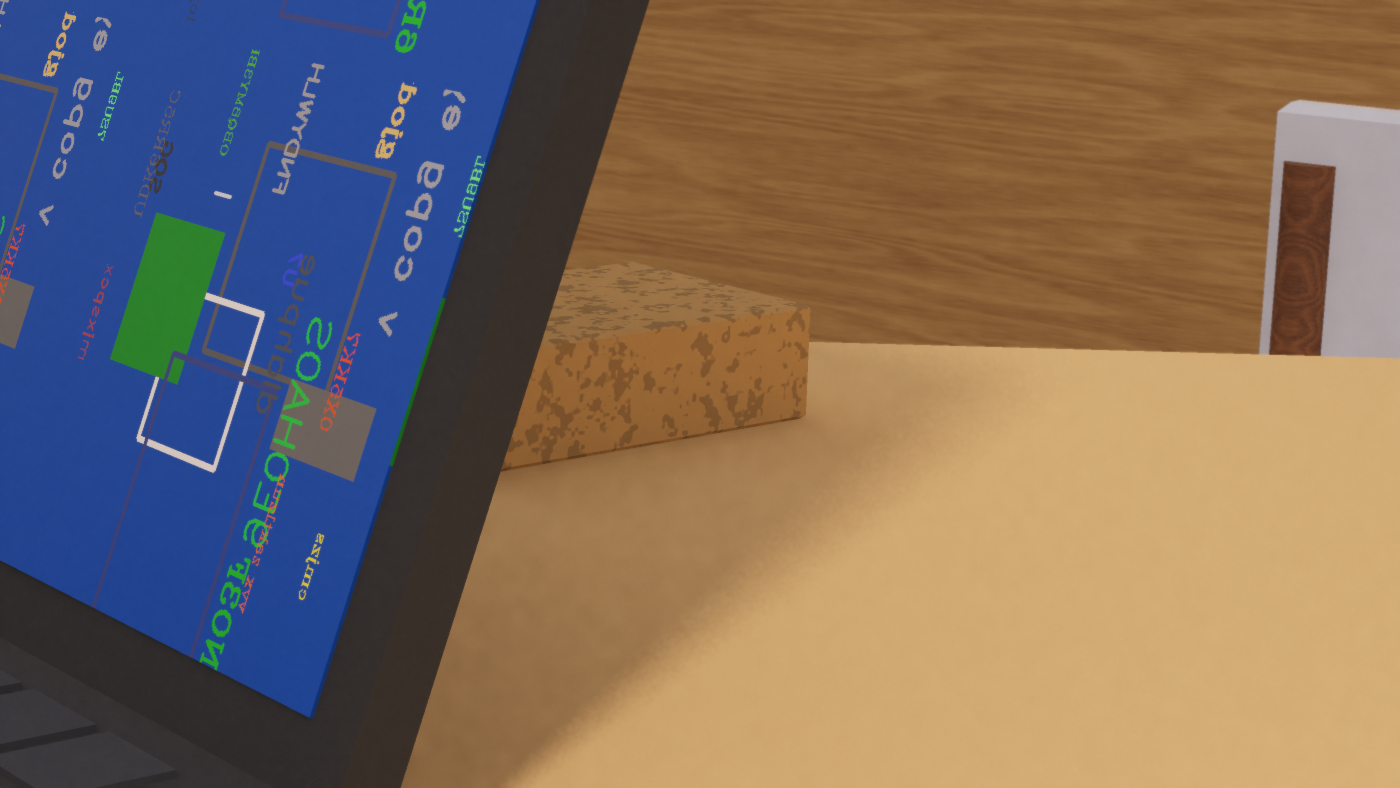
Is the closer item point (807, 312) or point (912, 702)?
point (912, 702)

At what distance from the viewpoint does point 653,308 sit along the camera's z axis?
57.2cm

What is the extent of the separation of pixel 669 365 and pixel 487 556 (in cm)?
8.5

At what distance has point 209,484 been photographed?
14.60 inches

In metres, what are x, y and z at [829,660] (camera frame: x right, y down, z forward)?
(0.019, 0.039, 0.440)

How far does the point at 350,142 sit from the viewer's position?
366 mm

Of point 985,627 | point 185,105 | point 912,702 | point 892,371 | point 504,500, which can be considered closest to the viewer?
point 185,105

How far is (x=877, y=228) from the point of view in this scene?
295.1 centimetres

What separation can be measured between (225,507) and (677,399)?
0.203 meters

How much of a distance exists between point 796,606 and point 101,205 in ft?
0.414

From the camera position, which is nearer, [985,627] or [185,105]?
[185,105]

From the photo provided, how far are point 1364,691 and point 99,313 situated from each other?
185 millimetres

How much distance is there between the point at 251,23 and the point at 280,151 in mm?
22

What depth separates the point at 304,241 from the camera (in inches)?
14.50

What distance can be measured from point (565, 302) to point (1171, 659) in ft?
0.557

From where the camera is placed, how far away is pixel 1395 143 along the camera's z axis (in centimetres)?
154.8

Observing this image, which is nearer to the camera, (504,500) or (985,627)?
(985,627)

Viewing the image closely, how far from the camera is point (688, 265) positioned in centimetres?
307.7

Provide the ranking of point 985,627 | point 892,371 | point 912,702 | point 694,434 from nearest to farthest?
point 912,702
point 985,627
point 694,434
point 892,371

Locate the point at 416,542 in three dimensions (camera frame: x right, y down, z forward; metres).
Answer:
(-0.032, 0.017, 0.339)

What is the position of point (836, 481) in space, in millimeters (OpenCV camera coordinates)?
(24, 16, 540)

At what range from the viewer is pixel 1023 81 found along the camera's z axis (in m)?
2.840

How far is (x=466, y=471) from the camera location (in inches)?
13.44
